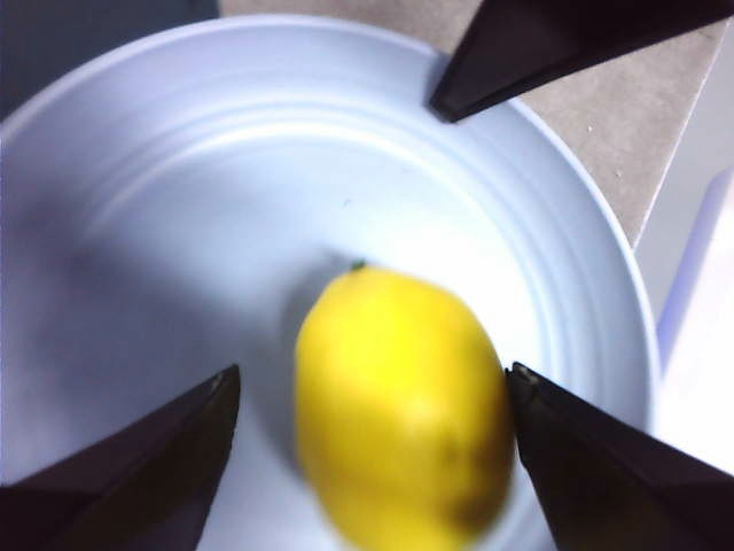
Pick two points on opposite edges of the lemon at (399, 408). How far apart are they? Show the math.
Physical size ≈ 5.3 cm
Opposite edges: (296, 408), (508, 408)
Apparent size = 508 - 296 = 212 px
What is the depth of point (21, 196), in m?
0.15
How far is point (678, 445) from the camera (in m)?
0.26
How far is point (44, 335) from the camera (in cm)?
15.4
